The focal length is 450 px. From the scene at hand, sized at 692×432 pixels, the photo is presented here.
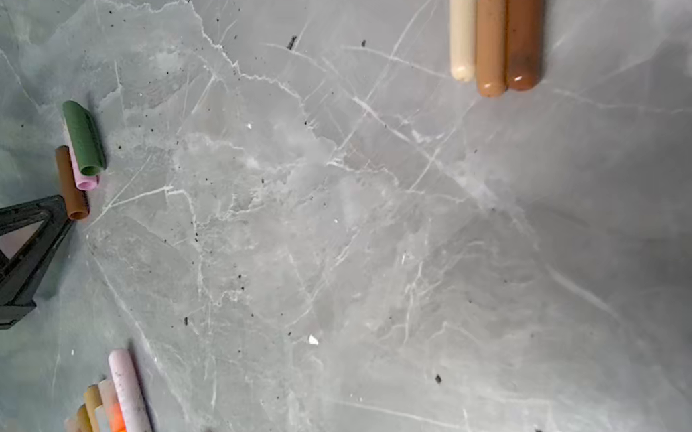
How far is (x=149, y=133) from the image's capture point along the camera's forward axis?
32.0 centimetres

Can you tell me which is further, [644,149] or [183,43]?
[183,43]

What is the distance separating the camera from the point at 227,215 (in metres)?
0.258

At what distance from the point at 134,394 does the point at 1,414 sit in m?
0.330

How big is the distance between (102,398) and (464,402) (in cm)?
27.6

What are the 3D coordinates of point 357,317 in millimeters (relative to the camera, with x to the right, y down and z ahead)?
(7, 41, 192)

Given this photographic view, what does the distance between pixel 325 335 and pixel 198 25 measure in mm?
187

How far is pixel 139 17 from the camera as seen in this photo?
13.05 inches

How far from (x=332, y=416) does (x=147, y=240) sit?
18.3 centimetres

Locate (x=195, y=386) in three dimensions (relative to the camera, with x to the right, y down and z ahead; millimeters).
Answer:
(-85, 95, 276)

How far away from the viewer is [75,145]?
1.177ft

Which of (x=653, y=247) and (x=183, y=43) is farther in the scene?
(x=183, y=43)

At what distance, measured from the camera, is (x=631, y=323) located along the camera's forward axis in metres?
0.120

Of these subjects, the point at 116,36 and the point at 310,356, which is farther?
the point at 116,36

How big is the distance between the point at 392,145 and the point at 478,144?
38 millimetres

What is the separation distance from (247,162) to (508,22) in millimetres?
150

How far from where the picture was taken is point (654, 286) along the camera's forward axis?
116 mm

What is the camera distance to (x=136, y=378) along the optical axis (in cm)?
32.1

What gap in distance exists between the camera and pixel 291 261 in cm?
22.1

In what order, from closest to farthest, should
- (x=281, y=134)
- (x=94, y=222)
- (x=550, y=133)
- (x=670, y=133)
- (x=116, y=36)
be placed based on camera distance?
(x=670, y=133)
(x=550, y=133)
(x=281, y=134)
(x=116, y=36)
(x=94, y=222)

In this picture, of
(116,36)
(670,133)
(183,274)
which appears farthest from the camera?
(116,36)

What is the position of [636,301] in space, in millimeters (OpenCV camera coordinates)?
(84, 23, 119)

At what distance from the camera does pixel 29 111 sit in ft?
1.584
